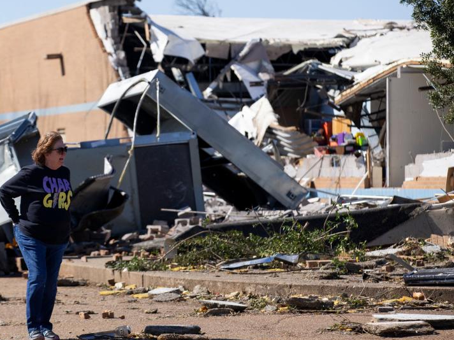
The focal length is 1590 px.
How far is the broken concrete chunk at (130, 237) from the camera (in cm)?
2642.2
